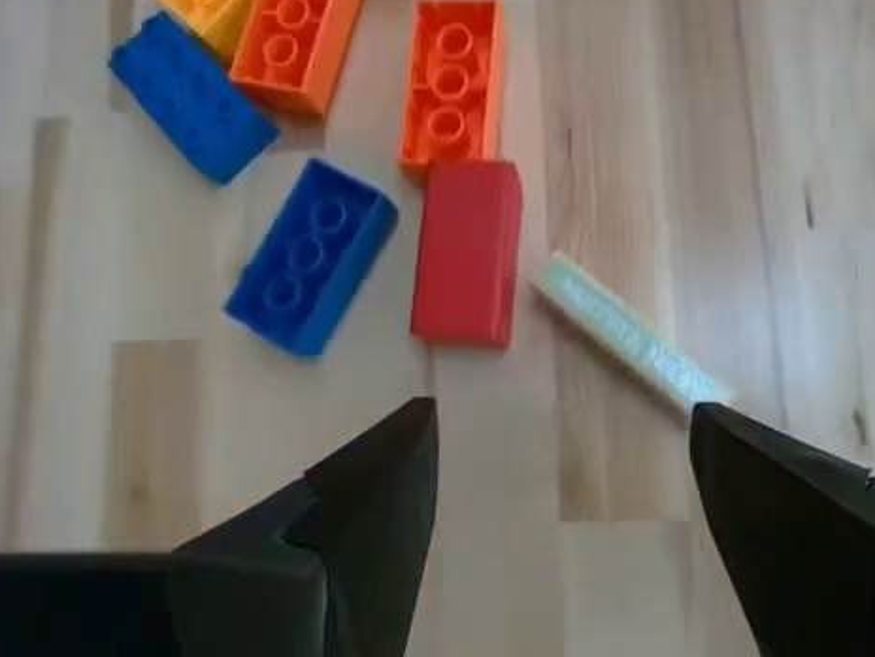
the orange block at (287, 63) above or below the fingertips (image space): above
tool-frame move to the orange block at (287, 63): left: 9.4 cm, up: 6.6 cm and forward: 14.9 cm
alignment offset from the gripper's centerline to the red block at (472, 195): left: 2.4 cm and up: 2.4 cm
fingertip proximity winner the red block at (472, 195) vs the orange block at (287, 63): red block
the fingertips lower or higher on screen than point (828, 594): higher
